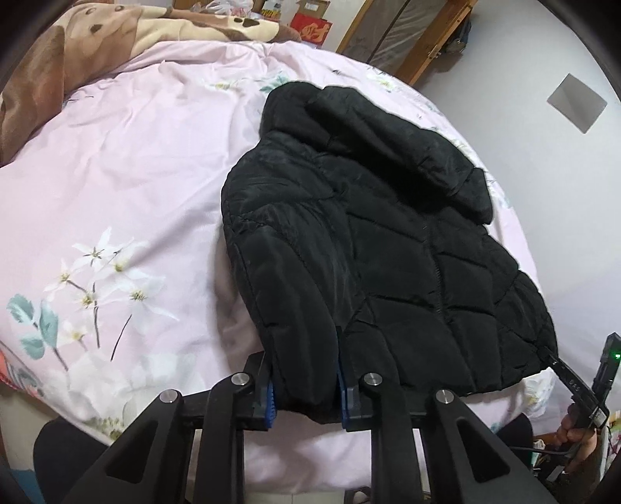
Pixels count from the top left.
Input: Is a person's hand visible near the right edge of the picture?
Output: Yes, part of a hand is visible there, holding a dark device.
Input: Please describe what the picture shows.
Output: A black quilted garment lies on a pale pink floral cover, with dark gripper jaws in the foreground and a hand holding another dark device at the right.
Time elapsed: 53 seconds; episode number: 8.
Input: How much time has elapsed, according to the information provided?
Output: 53 seconds.
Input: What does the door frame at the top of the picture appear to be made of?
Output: Most likely wood.
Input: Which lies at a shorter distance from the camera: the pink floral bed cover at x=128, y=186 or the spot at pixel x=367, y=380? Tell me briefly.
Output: The spot at pixel x=367, y=380 is the nearer one.
